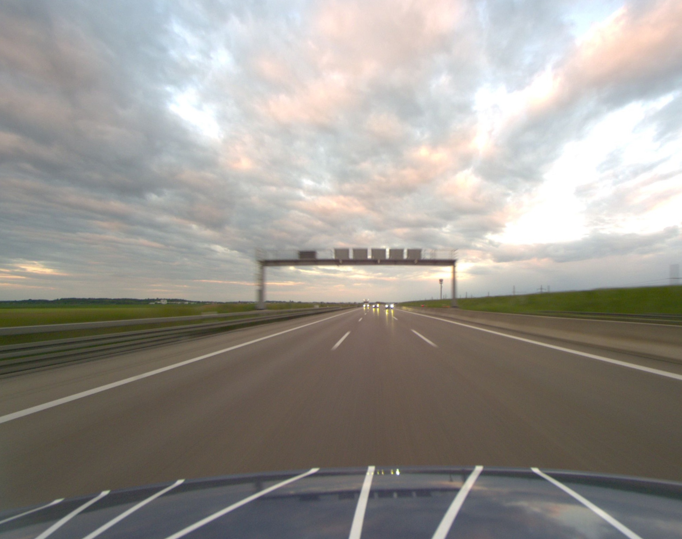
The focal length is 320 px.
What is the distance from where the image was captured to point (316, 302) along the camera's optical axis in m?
68.9

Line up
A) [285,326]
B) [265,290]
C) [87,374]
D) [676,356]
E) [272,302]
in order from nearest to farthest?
[676,356] < [87,374] < [285,326] < [265,290] < [272,302]

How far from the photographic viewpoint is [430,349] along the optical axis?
10642 millimetres

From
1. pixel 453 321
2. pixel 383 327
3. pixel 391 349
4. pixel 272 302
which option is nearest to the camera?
pixel 391 349

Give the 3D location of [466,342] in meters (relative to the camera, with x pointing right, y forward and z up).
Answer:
(5.12, 12.16, -2.90)

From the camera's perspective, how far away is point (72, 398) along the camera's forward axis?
21.0 feet

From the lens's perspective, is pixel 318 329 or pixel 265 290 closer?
pixel 318 329

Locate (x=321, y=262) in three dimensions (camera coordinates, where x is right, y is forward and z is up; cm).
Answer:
(-176, 3288, 64)

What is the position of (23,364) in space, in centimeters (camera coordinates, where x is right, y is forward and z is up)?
(-781, 854, -240)

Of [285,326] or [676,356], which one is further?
[285,326]

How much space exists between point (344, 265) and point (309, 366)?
79.8 feet

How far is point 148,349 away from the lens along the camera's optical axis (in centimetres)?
1279

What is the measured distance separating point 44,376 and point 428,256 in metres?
28.2

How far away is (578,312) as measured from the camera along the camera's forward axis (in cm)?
3609

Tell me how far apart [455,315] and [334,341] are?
53.5 ft

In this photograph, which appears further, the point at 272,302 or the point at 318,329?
the point at 272,302

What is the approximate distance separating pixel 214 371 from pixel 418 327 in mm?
14121

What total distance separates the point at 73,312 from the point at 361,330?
13.1m

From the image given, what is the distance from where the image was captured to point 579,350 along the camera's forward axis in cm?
917

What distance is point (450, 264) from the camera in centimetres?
3135

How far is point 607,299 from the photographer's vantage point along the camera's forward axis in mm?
38646

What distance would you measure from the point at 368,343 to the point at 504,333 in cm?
716

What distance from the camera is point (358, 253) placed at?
109 feet
